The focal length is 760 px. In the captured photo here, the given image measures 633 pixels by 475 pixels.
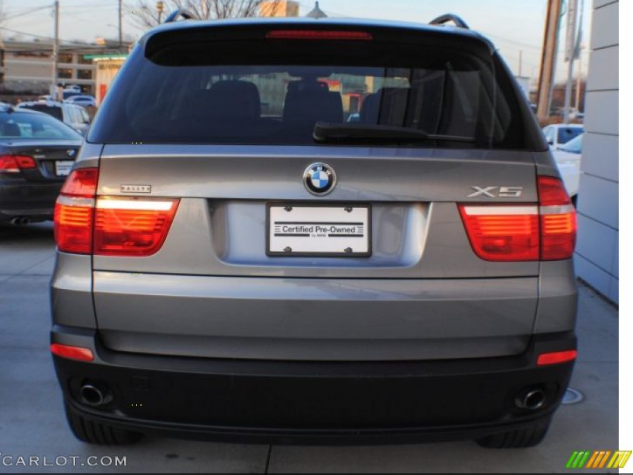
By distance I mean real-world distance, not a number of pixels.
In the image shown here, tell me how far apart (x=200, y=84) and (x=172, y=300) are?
83 centimetres

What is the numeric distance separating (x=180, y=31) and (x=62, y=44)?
83043mm

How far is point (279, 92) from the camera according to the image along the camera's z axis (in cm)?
293

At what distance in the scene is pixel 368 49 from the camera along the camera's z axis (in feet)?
9.64

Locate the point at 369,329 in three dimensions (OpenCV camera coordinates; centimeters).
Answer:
(18, 31, 260)

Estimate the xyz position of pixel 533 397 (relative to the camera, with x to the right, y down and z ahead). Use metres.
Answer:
(0.79, 0.59, 2.81)

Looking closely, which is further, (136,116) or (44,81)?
(44,81)

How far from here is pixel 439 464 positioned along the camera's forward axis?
3415 mm

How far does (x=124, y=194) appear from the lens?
261 centimetres

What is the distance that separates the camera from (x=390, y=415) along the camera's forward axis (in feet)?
8.77

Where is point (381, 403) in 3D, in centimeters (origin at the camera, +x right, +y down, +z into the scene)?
(22, 57, 265)

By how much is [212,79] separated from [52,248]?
6.29 meters

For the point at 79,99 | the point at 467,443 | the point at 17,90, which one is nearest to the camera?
the point at 467,443

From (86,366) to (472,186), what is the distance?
4.90 ft

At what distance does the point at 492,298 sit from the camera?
265cm

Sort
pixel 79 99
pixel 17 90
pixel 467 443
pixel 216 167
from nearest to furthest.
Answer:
pixel 216 167
pixel 467 443
pixel 79 99
pixel 17 90

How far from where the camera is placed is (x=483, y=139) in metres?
2.75

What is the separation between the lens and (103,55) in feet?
186

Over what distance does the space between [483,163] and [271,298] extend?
34.1 inches

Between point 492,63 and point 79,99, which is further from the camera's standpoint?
point 79,99

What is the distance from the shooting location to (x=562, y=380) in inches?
112

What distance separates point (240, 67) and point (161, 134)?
1.46ft

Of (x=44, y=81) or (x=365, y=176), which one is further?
(x=44, y=81)
